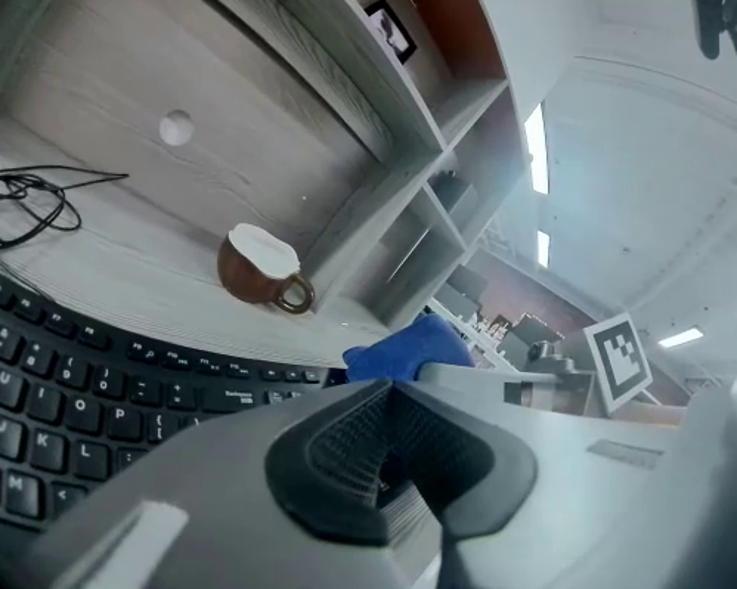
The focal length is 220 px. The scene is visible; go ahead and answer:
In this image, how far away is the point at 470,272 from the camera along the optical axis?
8.829 feet

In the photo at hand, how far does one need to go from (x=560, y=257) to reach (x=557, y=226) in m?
0.939

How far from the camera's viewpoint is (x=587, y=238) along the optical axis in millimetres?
2327

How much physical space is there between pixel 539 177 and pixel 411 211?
2.233 m

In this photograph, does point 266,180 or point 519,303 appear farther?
point 519,303

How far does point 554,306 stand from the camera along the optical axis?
3.954m

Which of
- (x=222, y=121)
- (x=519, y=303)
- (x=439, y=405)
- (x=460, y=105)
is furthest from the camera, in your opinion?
(x=519, y=303)

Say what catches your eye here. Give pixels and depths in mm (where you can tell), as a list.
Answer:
- blue cloth [406,349]: 182 mm
- keyboard [173,394]

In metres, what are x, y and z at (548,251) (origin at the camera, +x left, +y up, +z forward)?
(-3.227, 0.723, 3.221)

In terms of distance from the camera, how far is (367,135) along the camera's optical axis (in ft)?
1.099

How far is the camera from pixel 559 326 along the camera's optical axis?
3.807 metres

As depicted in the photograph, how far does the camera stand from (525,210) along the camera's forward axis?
3.028 meters

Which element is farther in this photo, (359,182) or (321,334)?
(359,182)

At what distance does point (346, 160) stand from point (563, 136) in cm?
264.0

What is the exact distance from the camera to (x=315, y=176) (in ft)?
1.177

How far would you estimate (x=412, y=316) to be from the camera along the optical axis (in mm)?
547

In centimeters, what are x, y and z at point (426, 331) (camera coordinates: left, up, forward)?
(-5.1, -3.4, 19.4)

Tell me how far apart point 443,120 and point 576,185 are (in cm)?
291.3
